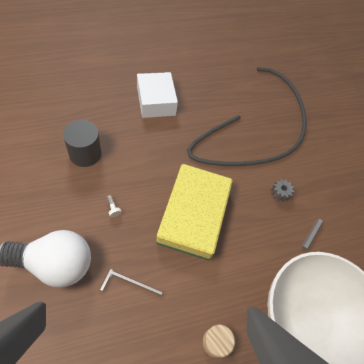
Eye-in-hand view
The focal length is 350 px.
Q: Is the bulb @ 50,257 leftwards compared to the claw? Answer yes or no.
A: yes
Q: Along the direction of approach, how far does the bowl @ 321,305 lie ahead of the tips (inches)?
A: approx. 10.6 in
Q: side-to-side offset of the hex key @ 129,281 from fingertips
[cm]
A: left 4.4 cm
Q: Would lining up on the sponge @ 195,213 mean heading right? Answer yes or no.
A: yes
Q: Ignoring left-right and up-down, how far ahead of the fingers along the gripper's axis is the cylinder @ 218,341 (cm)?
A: approx. 22.5 cm
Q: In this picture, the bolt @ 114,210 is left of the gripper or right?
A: left
